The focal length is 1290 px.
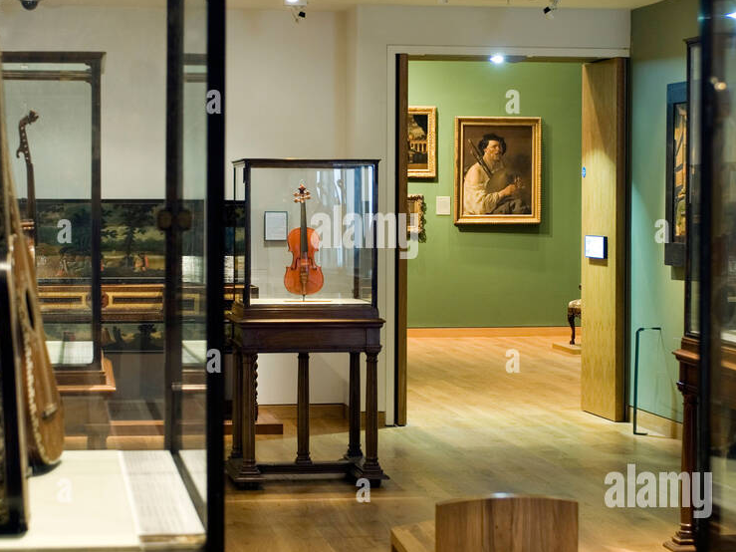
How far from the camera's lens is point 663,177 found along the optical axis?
29.0 feet

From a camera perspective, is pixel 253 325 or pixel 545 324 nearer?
pixel 253 325

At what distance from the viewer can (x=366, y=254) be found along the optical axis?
281 inches

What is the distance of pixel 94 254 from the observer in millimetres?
2362

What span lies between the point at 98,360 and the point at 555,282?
13.4 metres

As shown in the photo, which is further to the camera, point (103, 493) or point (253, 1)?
point (253, 1)

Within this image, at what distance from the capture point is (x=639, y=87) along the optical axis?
362 inches

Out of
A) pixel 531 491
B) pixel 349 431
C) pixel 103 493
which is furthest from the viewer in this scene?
pixel 349 431

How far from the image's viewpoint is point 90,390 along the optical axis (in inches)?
91.0

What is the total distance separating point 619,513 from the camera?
648cm

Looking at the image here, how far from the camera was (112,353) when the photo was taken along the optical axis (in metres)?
2.34

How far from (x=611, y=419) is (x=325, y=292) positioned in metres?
3.17

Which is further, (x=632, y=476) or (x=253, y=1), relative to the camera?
(x=253, y=1)

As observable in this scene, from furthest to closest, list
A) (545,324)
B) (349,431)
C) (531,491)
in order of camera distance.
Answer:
1. (545,324)
2. (349,431)
3. (531,491)

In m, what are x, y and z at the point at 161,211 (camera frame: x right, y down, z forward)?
(-0.36, -0.11, 2.26)

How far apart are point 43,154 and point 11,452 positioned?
1.71 feet

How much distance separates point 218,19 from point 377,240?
20.0 ft

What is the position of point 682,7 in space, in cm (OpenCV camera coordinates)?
(207, -176, 851)

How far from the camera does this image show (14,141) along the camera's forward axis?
7.26 ft

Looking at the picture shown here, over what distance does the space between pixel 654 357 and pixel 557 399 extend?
5.38 feet

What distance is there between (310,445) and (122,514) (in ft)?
20.1

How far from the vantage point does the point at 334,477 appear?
24.1 ft

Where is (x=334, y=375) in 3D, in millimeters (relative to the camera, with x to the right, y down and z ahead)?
(-252, 738, 9622)
